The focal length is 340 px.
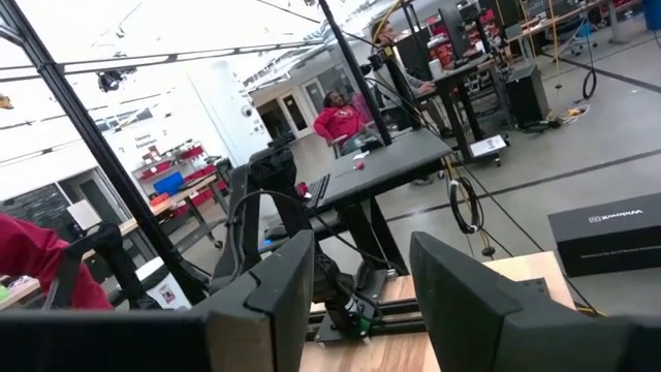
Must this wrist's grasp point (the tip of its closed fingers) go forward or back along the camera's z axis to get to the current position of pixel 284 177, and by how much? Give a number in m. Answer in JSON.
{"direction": "forward", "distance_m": 0.508}

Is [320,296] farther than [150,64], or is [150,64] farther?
[150,64]

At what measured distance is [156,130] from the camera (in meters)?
4.583

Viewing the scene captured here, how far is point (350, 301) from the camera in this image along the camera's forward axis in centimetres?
70.1

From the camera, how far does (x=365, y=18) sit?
16.395 feet

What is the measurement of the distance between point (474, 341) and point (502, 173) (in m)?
3.208

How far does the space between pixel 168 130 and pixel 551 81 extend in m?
5.206

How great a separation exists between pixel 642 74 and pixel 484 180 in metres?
2.150

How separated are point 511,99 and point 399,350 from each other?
142.47 inches

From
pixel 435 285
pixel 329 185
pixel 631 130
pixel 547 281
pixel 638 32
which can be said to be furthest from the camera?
pixel 638 32

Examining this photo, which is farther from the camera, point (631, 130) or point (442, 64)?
point (442, 64)

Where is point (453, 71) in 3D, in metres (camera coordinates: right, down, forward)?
(1.100, -1.030, 2.981)

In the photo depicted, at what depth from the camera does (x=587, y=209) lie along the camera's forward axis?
66.68 inches

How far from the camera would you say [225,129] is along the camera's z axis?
14.634 feet

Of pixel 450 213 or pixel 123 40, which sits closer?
pixel 450 213

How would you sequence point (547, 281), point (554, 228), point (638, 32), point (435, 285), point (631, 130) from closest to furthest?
point (435, 285) → point (547, 281) → point (554, 228) → point (631, 130) → point (638, 32)

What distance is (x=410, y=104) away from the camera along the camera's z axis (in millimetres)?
1461

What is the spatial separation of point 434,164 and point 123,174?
0.859 m

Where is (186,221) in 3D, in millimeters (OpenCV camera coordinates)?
(-1825, 437, 4218)

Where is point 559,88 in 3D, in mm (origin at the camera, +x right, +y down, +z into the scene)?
(2821, -1219, 4095)

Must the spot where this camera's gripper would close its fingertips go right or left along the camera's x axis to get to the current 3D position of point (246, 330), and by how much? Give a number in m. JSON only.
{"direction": "left", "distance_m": 0.023}

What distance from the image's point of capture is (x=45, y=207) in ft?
12.520

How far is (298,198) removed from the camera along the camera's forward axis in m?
0.643

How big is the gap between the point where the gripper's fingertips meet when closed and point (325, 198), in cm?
106.8

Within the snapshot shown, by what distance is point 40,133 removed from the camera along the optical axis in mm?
3858

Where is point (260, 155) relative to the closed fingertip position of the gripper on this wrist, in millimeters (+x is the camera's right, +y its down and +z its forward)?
(-136, -75, 492)

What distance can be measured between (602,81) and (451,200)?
3671 millimetres
